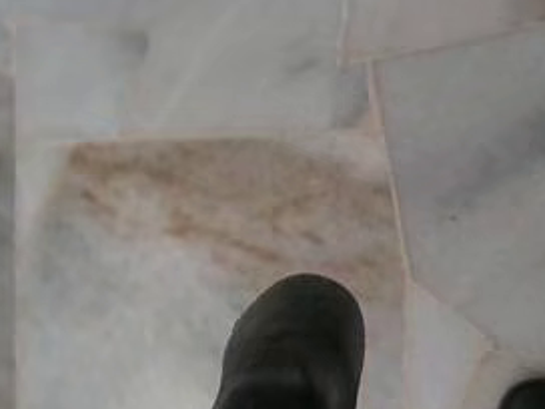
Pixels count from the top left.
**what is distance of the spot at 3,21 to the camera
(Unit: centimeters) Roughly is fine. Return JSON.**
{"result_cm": 72}

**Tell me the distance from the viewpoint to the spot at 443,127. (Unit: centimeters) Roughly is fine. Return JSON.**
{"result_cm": 63}

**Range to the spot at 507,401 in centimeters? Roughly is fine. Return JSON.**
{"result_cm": 59}

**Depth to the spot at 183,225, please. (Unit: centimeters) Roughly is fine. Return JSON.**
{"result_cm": 67}

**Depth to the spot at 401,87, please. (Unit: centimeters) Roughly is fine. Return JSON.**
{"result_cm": 64}

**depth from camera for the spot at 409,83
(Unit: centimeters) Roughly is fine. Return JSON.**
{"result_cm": 64}

